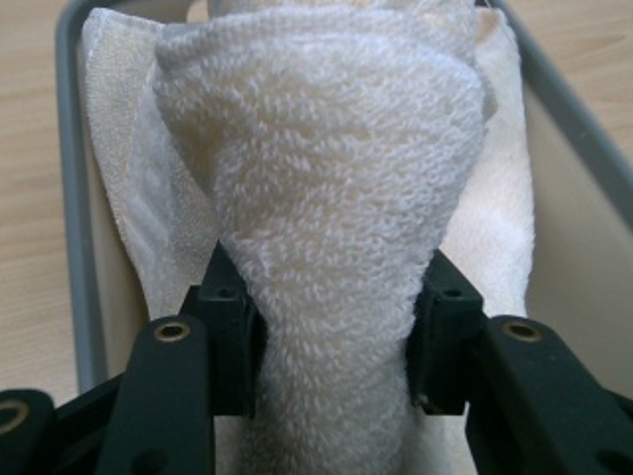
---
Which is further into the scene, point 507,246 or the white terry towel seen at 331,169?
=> point 507,246
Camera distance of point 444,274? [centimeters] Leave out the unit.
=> 8.6
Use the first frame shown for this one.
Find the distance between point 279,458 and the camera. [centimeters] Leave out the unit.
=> 8.0
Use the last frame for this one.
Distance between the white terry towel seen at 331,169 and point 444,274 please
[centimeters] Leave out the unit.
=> 3.0
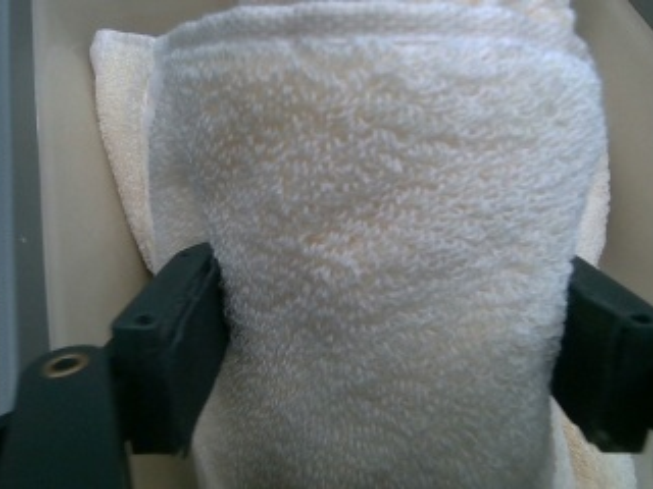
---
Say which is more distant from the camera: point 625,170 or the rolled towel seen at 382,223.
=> point 625,170
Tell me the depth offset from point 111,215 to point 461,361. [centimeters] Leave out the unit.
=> -7.9
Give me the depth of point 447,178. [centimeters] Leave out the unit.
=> 6.7
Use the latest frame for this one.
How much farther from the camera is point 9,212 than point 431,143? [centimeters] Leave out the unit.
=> 3.5
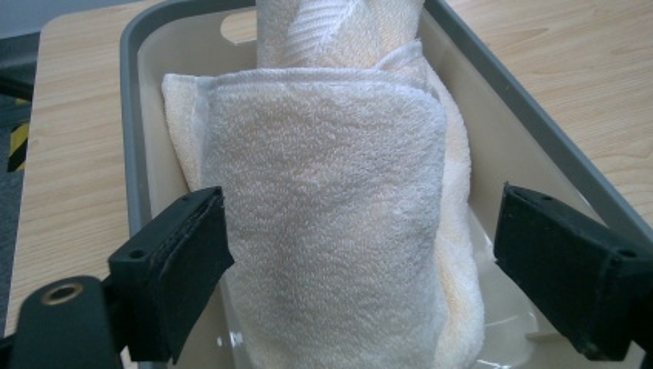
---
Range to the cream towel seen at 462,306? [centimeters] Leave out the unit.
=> 15.0
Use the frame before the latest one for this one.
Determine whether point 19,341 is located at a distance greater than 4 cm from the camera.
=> Yes.
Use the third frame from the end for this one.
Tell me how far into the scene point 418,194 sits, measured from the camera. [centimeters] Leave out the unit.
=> 8.1
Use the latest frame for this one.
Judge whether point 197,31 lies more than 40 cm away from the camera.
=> No.
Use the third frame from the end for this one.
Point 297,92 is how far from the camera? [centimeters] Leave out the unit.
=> 7.7
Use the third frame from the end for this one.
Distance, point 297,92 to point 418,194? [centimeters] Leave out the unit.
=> 2.9
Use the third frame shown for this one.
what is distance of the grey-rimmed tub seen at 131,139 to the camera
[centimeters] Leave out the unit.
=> 15.2
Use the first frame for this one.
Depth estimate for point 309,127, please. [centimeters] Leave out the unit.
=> 7.8
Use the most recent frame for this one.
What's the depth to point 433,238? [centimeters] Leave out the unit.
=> 12.3
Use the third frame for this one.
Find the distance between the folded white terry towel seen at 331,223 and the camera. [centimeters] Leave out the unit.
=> 11.0
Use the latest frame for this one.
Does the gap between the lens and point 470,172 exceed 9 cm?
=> Yes.
